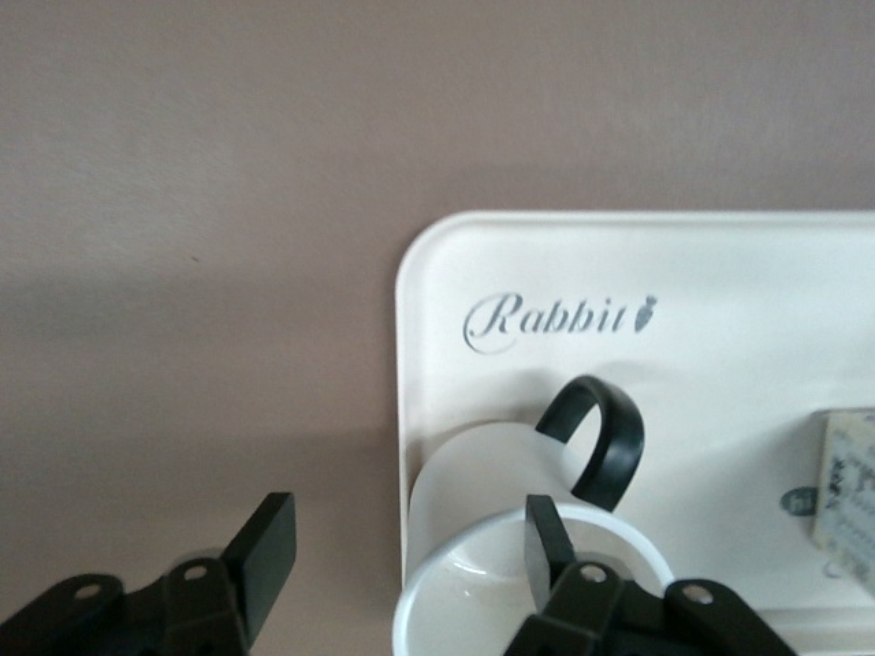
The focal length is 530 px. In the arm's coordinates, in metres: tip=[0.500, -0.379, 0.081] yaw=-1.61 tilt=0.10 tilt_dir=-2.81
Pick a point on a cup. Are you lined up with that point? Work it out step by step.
Cup: at (492, 487)
Where the gripper would land: (413, 438)
Error right in the picture ~ 0.029 m
Error up in the picture ~ 0.006 m (measured in the arm's xy plane; from this camera angle, the point appears below the landing spot)
Picture right, in the arm's axes = (cos(yaw), sin(yaw)) = (cos(-1.61), sin(-1.61)) = (-0.039, -0.999)
Picture up, in the arm's axes = (-sin(yaw), cos(yaw)) = (0.999, -0.039)
Move = error right * picture right + error up * picture up = 0.029 * (-0.039, -0.999) + 0.006 * (0.999, -0.039) = (0.005, -0.029) m
New position = tip + move = (0.500, -0.379) + (0.005, -0.029) = (0.505, -0.408) m
Length of the move = sqrt(0.005**2 + (-0.029)**2) = 0.029 m
Lined up (within 0.02 m)? 0.029 >= 0.02, so no
